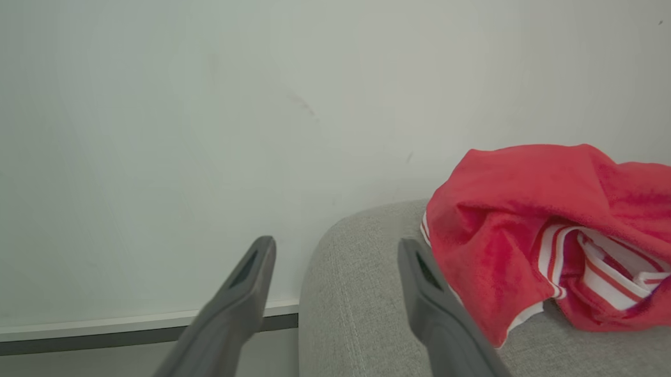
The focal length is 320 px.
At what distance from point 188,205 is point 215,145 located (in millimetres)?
104

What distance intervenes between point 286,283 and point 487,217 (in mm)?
441

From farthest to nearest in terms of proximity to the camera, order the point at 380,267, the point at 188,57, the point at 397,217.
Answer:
the point at 188,57, the point at 397,217, the point at 380,267

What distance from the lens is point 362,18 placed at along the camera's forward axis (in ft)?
1.316

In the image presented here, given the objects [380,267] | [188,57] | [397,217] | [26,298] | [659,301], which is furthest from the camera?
[26,298]

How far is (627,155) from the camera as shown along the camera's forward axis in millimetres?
535

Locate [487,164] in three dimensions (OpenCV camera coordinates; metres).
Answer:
(0.108, -0.017, 0.224)

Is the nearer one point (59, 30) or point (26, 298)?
point (59, 30)

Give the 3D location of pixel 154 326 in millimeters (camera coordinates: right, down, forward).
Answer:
(-332, 250, 537)

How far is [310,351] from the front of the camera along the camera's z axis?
251mm

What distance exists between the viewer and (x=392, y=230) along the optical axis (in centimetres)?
30.3

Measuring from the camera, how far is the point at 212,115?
16.59 inches

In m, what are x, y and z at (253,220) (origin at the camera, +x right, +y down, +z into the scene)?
(-0.132, 0.052, 0.492)

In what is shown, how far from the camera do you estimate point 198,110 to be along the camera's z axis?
41.6 centimetres

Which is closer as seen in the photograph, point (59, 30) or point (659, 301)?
point (659, 301)

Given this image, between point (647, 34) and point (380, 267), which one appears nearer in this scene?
point (380, 267)

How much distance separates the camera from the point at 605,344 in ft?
0.530

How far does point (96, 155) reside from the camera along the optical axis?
0.418 m

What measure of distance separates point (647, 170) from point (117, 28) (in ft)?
1.676

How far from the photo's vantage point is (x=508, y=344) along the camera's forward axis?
172mm

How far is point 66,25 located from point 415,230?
0.442 meters

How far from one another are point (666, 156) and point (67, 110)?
955mm

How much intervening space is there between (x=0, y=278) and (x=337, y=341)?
23.41 inches
